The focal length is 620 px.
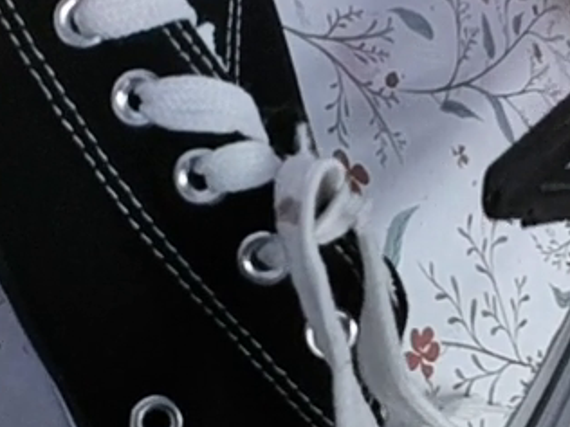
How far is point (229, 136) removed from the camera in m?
0.100

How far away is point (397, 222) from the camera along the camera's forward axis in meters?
0.198

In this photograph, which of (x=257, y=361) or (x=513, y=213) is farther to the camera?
(x=513, y=213)

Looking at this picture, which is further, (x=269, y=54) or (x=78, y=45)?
(x=269, y=54)

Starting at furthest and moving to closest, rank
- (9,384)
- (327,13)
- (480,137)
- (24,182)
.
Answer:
(480,137), (327,13), (9,384), (24,182)

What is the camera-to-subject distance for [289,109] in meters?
0.138

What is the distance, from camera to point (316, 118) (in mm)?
182

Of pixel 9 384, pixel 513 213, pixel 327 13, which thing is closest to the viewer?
pixel 9 384

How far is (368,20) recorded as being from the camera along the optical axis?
208 mm

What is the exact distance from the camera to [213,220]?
0.102 meters

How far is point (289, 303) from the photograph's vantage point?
10.7 cm

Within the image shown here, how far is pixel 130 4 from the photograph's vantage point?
0.093 m

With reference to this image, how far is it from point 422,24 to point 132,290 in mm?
180

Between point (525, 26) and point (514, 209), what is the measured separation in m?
0.212

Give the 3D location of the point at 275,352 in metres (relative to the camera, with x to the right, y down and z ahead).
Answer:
(-0.002, 0.024, 0.106)

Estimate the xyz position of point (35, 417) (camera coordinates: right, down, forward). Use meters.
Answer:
(-0.051, 0.041, 0.113)

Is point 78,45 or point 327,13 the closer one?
point 78,45

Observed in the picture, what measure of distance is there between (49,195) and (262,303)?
0.131 ft

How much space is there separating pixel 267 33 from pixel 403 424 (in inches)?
3.48

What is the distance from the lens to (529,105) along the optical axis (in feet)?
0.941

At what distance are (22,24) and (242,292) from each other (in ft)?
0.189

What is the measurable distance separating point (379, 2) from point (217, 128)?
14.2 cm

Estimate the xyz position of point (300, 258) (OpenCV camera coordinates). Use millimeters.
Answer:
(2, 7, 94)
